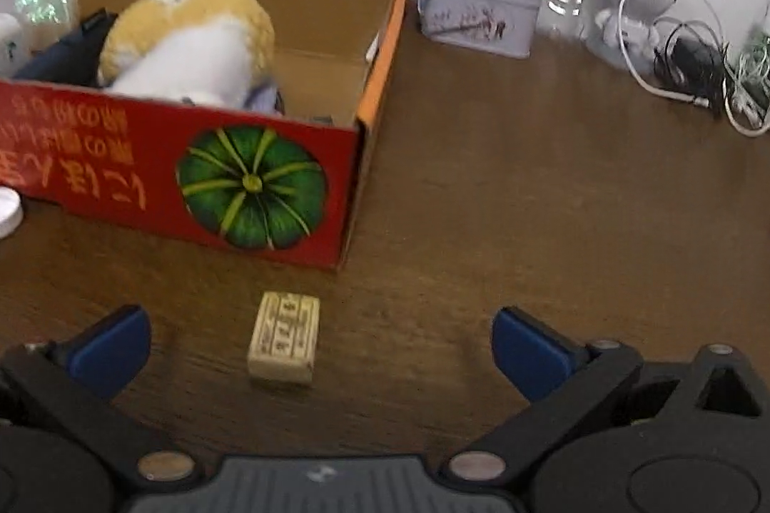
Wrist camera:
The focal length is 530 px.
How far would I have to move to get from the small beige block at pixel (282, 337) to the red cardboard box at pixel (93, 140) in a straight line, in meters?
About 0.109 m.
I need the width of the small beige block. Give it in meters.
About 0.023 m.
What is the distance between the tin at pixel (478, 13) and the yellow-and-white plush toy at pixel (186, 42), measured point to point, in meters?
About 0.313 m.
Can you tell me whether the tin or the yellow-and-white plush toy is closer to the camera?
The yellow-and-white plush toy.
